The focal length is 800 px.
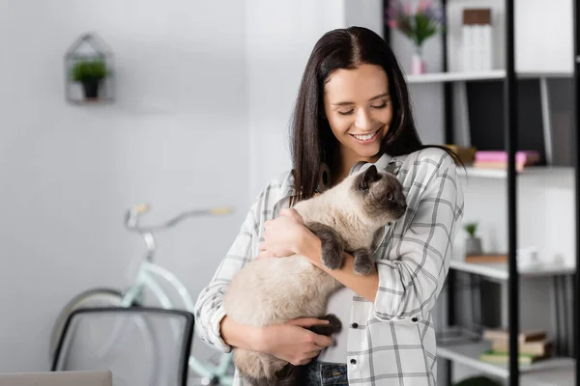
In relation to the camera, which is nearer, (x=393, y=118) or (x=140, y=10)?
(x=393, y=118)

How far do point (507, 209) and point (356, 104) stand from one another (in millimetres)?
2011

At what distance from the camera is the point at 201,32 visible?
4418mm

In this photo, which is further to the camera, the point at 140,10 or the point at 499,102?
the point at 140,10

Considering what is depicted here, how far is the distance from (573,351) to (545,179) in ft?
2.38

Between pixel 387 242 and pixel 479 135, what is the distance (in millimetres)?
2245

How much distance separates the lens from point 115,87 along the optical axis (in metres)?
4.25

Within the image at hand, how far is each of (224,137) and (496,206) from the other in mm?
1588

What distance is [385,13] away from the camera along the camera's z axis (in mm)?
3719

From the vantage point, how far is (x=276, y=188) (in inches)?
68.3

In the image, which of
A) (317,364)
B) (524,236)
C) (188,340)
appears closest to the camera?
(317,364)

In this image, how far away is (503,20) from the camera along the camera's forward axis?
3570 millimetres

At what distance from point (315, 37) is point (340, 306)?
8.42ft

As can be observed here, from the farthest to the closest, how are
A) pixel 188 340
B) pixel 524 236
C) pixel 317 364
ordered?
pixel 524 236 → pixel 188 340 → pixel 317 364

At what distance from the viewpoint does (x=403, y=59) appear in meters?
3.85

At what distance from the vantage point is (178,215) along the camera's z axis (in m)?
4.42

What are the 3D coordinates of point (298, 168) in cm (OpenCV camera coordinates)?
(2, -5, 171)

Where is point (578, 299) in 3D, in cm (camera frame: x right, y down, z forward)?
(103, 38, 287)

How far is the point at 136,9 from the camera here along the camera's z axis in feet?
13.9

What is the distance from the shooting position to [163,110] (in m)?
4.34

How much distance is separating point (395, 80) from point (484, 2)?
92.1 inches

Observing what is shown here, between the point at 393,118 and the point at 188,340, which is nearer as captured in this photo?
the point at 393,118

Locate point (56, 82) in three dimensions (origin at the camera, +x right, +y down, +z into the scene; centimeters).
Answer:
(-118, -56, 407)
